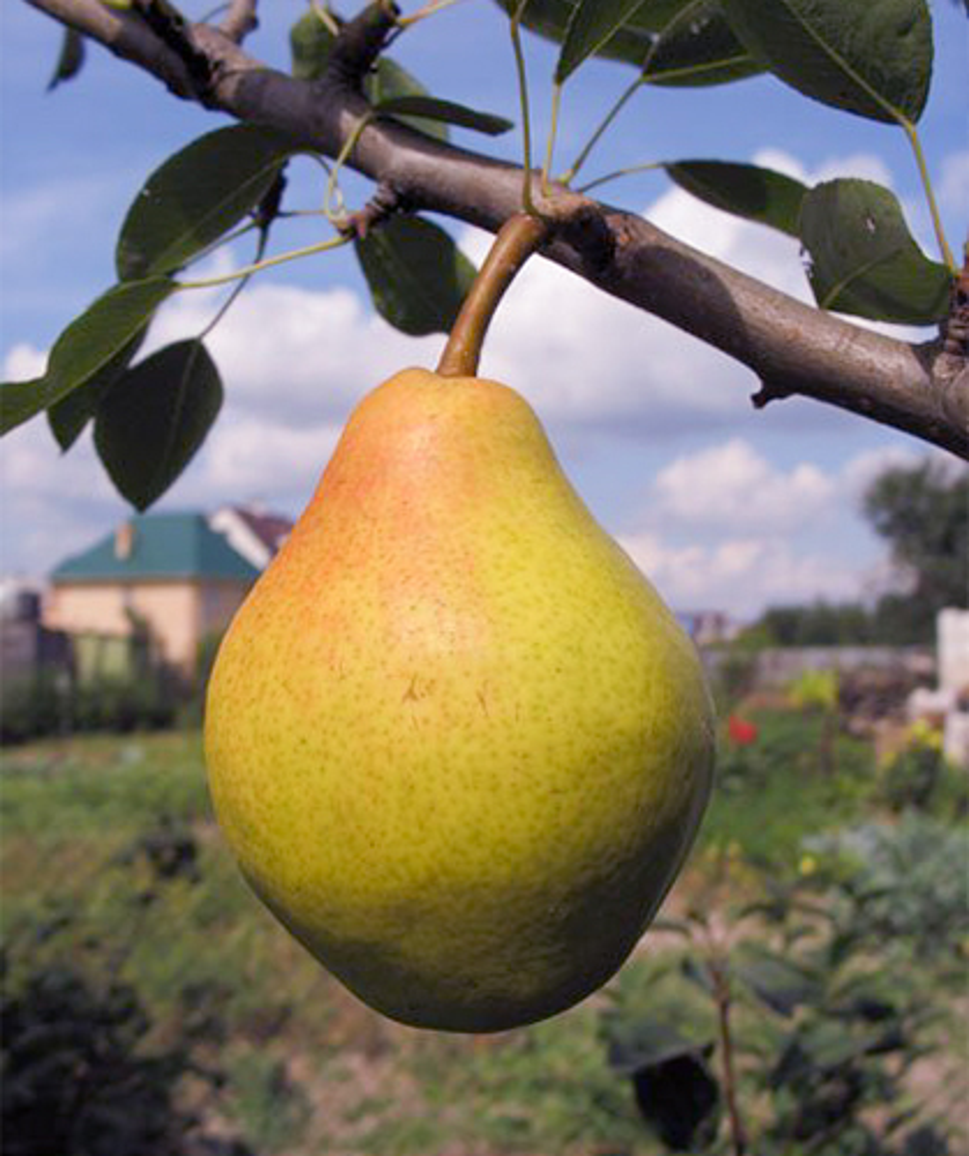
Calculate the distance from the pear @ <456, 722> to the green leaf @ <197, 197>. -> 104 millimetres.
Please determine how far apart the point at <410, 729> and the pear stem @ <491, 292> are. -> 71 millimetres.
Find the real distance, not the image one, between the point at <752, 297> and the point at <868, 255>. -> 19 millimetres.
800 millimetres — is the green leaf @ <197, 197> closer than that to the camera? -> Yep.
